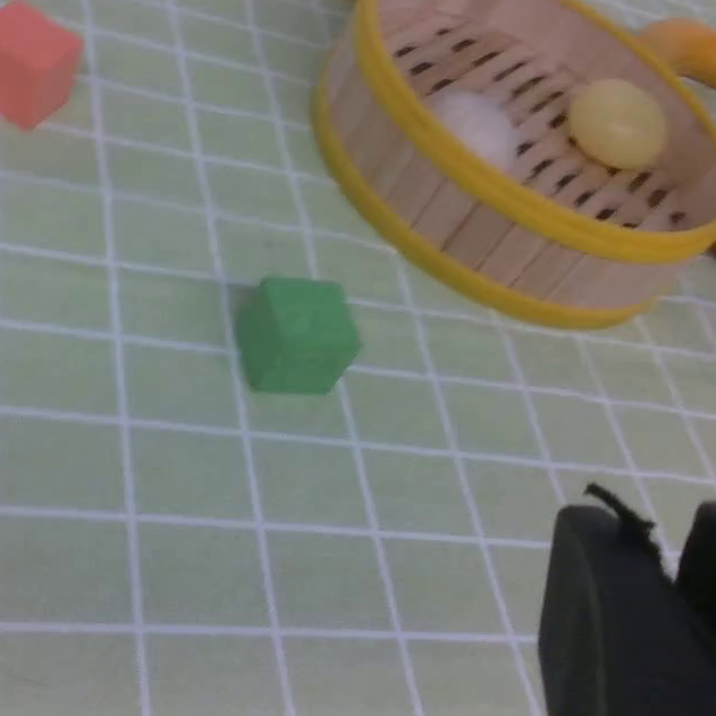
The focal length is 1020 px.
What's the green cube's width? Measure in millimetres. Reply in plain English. In reality, the green cube is 52 millimeters wide.
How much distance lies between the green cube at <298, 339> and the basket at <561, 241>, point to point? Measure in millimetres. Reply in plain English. Taking depth into account, the green cube at <298, 339> and the basket at <561, 241> are 149 millimeters apart.
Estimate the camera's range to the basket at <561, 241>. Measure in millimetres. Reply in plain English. The camera depth at the basket at <561, 241> is 469 millimeters.
